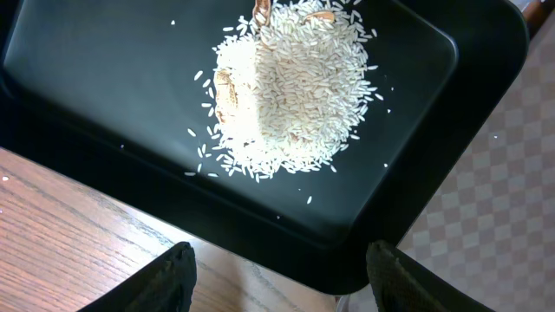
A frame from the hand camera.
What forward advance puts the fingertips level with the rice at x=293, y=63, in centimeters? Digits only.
11
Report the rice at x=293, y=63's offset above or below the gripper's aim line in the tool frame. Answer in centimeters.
5 up
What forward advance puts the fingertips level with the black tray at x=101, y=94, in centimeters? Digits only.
10
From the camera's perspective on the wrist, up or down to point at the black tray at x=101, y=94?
up
